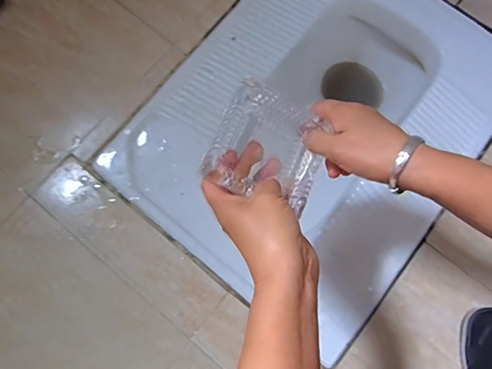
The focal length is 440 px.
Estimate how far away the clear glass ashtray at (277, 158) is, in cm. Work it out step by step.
Endpoints: (278, 92), (232, 194)
Actual span ≈ 10.7 cm
Apparent span = √((278 - 232)² + (194 - 92)²) = 112 px
Distance = focal length × actual span / apparent span = 440 × 10.7 / 112 = 42.0 cm
